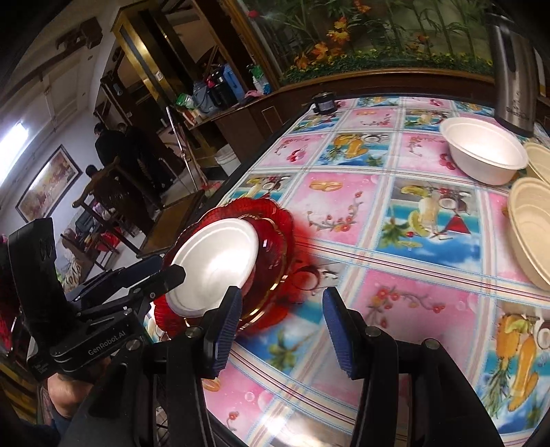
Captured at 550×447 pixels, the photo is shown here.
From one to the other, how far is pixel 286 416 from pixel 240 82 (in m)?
1.79

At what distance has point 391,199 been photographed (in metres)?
0.24

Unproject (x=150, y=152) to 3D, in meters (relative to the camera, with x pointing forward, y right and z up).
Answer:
(2.574, -1.971, 1.279)

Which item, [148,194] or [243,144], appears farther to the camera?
[243,144]

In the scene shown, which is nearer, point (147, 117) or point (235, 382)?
point (235, 382)

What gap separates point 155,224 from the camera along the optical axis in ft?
3.90

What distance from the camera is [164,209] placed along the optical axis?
126.7 cm

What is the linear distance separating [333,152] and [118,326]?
1.303 feet

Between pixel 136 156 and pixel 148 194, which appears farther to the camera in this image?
pixel 136 156

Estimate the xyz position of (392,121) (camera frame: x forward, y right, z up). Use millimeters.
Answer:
(363, 244, 250)

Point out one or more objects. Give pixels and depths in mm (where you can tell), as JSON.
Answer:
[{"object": "white bowl", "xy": [480, 150]}, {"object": "white plate", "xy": [214, 264], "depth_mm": 271}, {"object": "red plates", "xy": [275, 237], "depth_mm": 242}]

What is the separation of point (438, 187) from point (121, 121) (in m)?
4.16

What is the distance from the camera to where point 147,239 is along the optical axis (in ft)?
3.64

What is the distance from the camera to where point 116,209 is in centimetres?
97.4

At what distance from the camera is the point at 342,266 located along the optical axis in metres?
0.21

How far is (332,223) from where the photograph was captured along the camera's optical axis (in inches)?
10.10

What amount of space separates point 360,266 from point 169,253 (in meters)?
0.26

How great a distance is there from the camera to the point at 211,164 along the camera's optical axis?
2.17m
